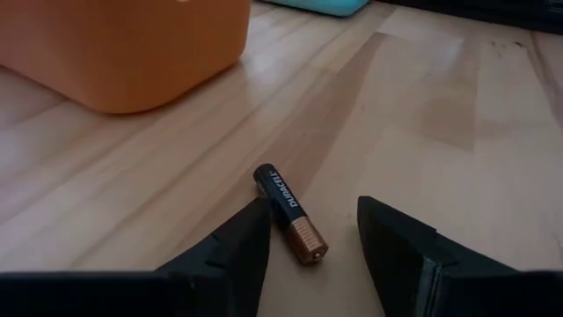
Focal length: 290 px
Q1. How much is the width of the black-and-copper battery?
A1. About 1.1 centimetres.

Q2. Guess how far the counter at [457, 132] is from the lens.
A2. The camera is 15.5 centimetres from the counter.

Q3. What size is the black-and-copper battery along its longest edge?
A3. Estimated 4.4 centimetres.

Q4. Which is the closer of the two, the orange bin or the black-and-copper battery?
A4. That would be the black-and-copper battery.

